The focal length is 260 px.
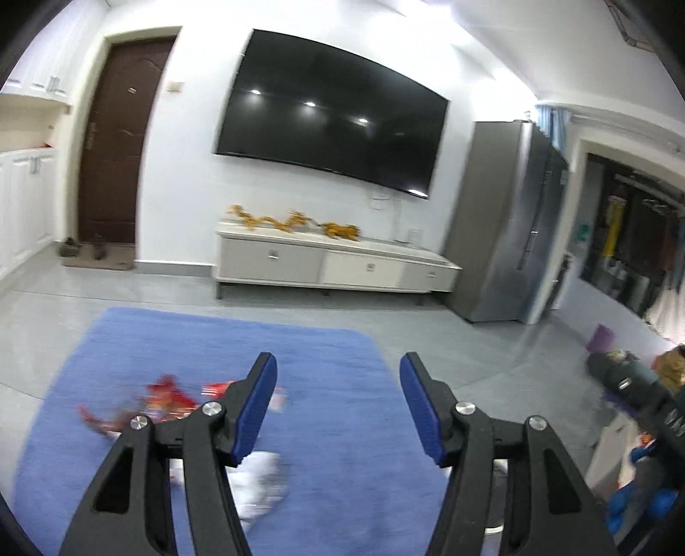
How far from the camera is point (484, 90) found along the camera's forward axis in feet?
5.341

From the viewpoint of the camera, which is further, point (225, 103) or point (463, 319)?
point (463, 319)

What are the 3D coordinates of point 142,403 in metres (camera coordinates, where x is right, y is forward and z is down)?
(-0.260, 0.251, 0.153)

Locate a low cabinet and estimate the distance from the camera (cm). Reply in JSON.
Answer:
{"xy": [338, 265], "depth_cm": 160.5}

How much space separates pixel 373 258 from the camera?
1.677 m

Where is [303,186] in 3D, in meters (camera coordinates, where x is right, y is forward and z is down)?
(-0.225, 1.566, -0.643)

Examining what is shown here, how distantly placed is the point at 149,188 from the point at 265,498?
5.522ft

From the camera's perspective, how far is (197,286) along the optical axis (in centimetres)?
146.9

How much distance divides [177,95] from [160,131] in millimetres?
241

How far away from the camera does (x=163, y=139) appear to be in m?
1.105

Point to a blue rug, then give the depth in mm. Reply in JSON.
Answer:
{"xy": [326, 376], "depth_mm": 415}

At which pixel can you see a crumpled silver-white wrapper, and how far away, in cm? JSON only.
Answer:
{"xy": [260, 483], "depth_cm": 19.7}

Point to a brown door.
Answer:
(115, 145)

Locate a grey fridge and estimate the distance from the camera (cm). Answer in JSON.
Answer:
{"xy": [509, 222], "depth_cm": 157.8}

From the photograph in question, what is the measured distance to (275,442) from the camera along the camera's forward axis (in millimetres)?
278

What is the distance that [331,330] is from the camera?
53.9 centimetres

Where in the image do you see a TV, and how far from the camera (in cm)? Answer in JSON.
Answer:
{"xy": [333, 111], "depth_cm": 134.4}

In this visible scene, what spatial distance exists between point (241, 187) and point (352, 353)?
1.341 metres

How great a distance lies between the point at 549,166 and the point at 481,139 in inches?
25.45

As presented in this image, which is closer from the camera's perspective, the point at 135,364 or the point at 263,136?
the point at 135,364

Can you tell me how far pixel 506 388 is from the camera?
4.003ft

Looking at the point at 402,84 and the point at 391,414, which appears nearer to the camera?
the point at 391,414

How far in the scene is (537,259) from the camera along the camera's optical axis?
192.4 centimetres
